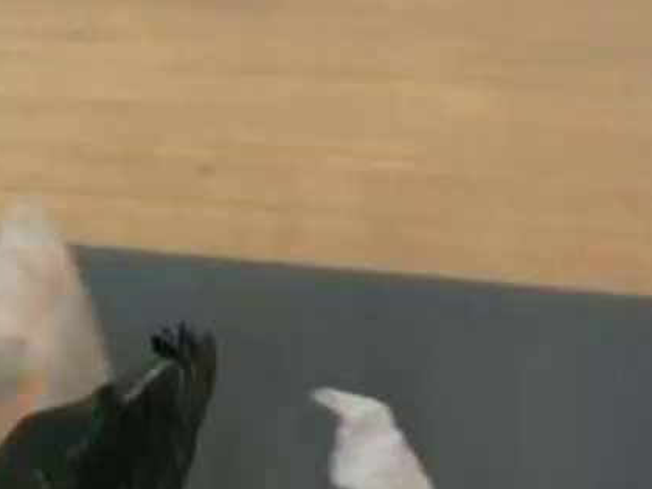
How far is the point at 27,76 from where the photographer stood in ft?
1.015

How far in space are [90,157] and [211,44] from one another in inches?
2.79

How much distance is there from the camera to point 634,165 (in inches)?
10.81

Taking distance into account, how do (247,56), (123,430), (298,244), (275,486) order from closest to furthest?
(123,430) < (275,486) < (298,244) < (247,56)

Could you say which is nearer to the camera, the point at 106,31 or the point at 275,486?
the point at 275,486

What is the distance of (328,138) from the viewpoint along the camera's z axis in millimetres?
284

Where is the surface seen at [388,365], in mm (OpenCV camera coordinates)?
(18, 25, 211)

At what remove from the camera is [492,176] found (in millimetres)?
269

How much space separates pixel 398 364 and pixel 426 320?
0.054 feet

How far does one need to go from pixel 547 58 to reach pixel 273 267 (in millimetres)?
156

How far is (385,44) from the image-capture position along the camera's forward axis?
1.083ft

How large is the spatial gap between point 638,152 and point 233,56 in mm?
163

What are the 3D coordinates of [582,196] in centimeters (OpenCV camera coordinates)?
(9.1, -1.3, 26.3)

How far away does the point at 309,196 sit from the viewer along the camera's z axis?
0.262 metres

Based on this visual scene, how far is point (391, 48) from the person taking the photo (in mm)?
328

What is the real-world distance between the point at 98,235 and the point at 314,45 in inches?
4.62

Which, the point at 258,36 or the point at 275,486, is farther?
the point at 258,36

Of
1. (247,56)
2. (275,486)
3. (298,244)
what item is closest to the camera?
(275,486)

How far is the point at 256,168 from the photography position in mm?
273

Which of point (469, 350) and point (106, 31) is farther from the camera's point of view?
point (106, 31)

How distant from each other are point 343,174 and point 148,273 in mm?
72

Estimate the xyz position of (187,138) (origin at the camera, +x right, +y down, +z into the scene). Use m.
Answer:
(-0.047, -0.027, 0.284)

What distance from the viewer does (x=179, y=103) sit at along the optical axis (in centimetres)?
29.9
